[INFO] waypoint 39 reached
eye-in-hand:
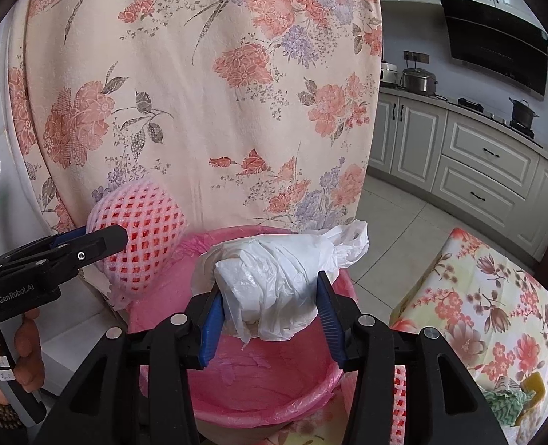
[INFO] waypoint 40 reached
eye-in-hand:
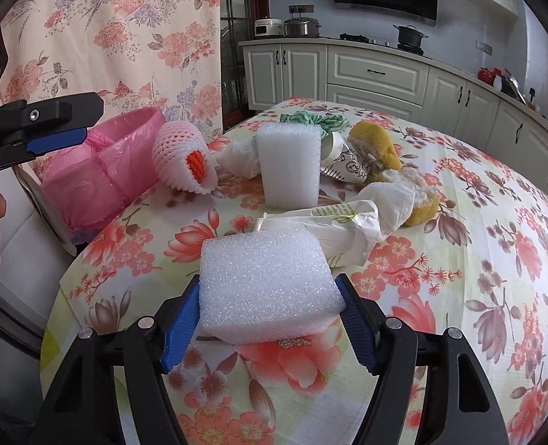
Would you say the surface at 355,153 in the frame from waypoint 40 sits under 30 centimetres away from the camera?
Yes.
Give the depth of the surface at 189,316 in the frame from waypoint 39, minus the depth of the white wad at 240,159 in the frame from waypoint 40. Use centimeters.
-15.7 centimetres.
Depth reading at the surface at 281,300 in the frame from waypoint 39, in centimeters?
11.0 centimetres.
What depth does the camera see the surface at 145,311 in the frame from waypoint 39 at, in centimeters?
20.9 centimetres.
